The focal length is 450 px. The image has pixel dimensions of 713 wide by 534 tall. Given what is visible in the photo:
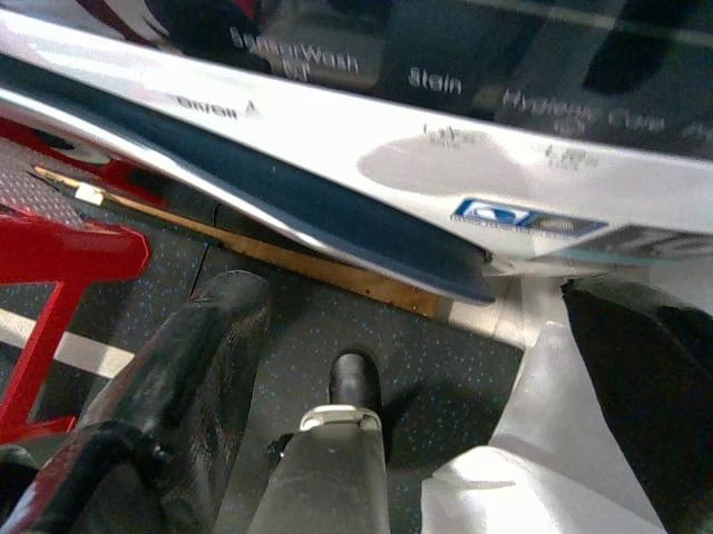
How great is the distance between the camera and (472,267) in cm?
22.3

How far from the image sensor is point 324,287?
0.649m

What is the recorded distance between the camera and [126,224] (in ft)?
2.188

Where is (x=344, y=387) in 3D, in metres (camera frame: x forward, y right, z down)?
(0.587, -0.005, 0.174)

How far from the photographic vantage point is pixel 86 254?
542 millimetres

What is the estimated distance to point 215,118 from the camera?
13.2cm

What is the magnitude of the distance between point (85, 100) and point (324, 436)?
0.755 feet

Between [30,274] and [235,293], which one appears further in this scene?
[30,274]

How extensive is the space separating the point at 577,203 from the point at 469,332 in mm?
528

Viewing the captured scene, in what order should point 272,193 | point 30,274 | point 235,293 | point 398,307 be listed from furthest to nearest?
point 398,307 > point 30,274 > point 272,193 > point 235,293

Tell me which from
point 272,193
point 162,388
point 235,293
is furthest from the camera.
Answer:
point 272,193

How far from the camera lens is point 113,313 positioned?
658mm

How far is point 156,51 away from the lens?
0.344ft

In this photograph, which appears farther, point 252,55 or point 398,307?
point 398,307

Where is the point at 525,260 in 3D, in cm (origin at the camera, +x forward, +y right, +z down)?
(22.3, 8.9, 0.2)

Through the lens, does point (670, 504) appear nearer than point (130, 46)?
Yes

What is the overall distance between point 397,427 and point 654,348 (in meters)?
0.602

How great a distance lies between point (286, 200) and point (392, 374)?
20.36 inches

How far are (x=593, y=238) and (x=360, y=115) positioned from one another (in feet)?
0.340

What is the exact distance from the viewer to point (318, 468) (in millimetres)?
232

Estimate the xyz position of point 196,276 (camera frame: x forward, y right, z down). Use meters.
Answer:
(0.659, -0.224, 0.030)

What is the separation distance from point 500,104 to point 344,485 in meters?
0.192

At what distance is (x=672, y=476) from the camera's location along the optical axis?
0.227 ft
